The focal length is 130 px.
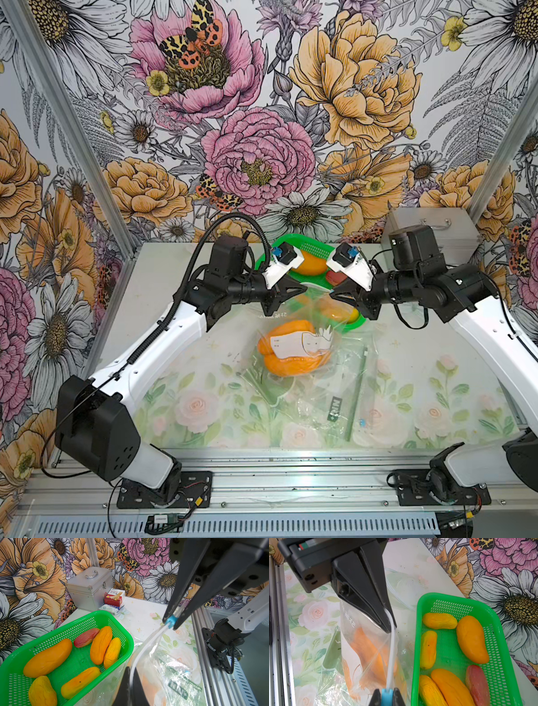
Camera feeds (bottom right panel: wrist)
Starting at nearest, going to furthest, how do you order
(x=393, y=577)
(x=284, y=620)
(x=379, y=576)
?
1. (x=379, y=576)
2. (x=284, y=620)
3. (x=393, y=577)

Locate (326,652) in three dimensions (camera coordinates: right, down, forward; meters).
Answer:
(-0.248, 0.091, 0.383)

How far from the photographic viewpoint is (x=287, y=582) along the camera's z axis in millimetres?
461

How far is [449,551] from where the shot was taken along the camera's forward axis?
24.05 inches

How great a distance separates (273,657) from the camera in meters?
0.347

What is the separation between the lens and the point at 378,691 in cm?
8.7

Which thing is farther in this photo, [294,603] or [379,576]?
[294,603]

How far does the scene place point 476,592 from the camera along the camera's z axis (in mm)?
567

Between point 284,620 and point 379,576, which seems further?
point 284,620

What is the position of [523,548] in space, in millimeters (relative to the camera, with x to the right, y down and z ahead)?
(329, -192, 406)

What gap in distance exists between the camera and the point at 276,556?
0.504 m

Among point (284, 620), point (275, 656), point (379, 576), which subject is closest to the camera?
point (379, 576)

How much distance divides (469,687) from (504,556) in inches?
15.31

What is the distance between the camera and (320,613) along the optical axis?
1.426 feet

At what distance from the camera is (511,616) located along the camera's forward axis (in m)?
0.486

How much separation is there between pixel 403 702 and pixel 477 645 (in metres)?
0.421

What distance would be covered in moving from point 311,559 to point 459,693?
0.408 m

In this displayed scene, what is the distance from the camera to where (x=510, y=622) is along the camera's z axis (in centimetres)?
49.8

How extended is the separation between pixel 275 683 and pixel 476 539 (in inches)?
31.02

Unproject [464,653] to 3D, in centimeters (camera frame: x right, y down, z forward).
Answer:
(19.4, 9.4, 45.1)

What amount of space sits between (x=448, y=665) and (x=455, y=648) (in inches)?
2.64

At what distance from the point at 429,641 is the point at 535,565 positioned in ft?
1.117

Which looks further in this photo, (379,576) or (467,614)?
(467,614)
